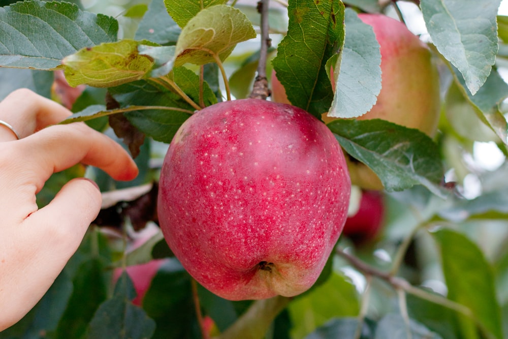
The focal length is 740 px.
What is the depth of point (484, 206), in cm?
45.2
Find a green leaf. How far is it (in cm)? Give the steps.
Pixel: (391, 152)
Opposite edges: (329, 123), (442, 177)
Span in pixels = sqrt((442 - 329)^2 + (177 - 123)^2) = 125 px
Real span ≈ 5.5 cm
Distance from the camera = focal length * real span / span in pixels = 740 * 5.5 / 125 = 32.6 cm
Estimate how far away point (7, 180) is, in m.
0.27
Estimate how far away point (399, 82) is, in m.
0.34
